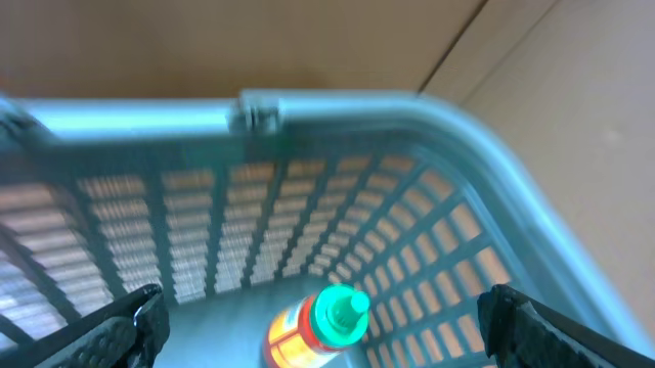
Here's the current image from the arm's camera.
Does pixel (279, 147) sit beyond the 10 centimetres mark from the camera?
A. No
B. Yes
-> B.
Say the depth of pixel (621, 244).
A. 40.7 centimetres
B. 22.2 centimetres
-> A.
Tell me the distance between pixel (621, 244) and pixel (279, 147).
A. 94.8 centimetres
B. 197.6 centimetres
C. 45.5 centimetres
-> C.
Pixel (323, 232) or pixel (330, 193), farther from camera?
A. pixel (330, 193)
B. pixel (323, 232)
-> B.
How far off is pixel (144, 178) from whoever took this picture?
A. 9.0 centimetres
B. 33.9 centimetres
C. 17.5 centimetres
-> C.
